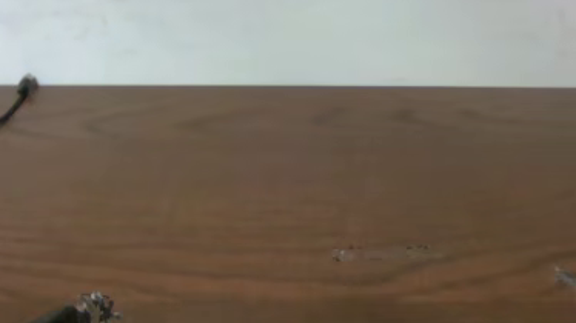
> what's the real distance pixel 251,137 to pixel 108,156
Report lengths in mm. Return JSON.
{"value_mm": 136}
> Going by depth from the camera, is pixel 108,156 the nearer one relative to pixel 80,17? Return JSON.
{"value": true}
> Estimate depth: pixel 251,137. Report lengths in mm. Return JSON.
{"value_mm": 509}
